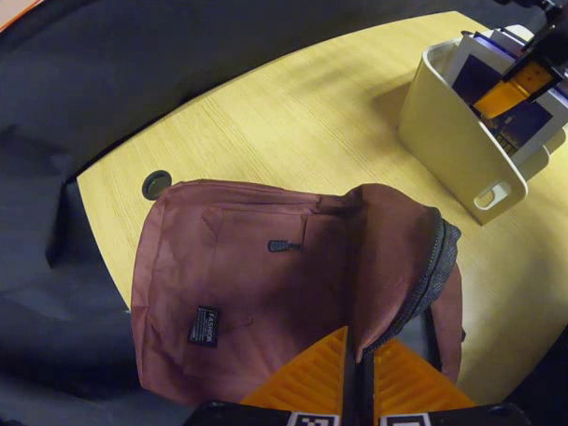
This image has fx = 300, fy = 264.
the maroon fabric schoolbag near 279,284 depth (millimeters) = 321
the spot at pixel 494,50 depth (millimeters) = 223
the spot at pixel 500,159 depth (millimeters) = 277
